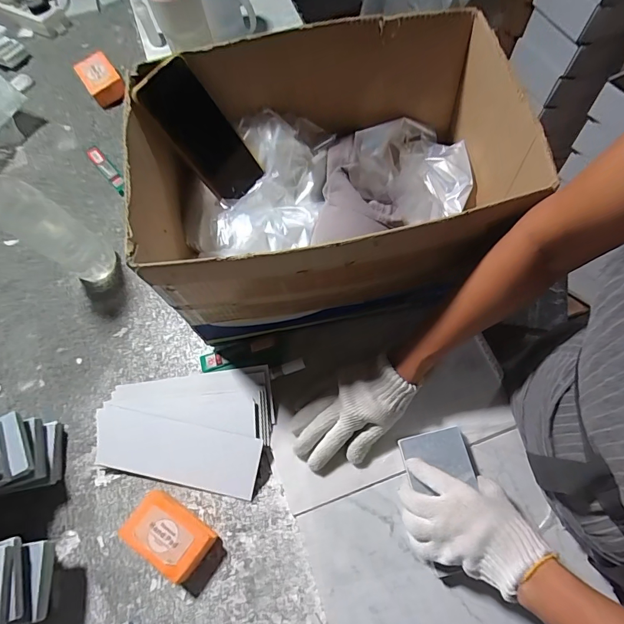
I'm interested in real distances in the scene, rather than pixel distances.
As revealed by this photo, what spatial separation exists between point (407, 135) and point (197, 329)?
417 mm

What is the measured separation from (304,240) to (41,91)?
2.242ft

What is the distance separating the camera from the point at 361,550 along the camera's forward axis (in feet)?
1.412

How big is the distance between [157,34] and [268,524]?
0.933 meters

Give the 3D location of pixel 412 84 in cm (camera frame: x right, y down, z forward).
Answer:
(13.8, -30.3, 56.1)

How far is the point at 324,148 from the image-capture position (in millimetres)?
600

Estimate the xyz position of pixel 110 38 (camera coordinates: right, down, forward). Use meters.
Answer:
(-0.401, -0.548, 0.922)

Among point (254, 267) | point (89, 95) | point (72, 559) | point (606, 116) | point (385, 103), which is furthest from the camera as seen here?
point (606, 116)

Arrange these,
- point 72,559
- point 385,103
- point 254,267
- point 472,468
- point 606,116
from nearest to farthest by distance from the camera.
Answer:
point 254,267 → point 472,468 → point 72,559 → point 385,103 → point 606,116

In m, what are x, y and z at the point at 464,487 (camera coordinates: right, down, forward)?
(0.157, 0.181, 0.380)

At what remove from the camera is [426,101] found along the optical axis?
581 millimetres

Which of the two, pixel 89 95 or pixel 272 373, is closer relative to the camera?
pixel 272 373

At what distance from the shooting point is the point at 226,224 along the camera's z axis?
1.794ft

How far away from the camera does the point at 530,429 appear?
0.397 meters

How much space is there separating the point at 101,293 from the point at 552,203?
2.025 ft

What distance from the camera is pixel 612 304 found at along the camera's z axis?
0.226m

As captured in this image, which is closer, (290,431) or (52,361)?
(290,431)

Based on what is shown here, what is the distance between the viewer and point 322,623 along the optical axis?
0.412m

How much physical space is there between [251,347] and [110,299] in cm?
25.6

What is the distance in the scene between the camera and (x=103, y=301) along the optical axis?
2.118ft

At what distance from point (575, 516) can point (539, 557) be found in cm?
5.4

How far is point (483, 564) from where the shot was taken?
34.1cm

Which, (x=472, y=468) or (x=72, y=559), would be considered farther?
(x=72, y=559)
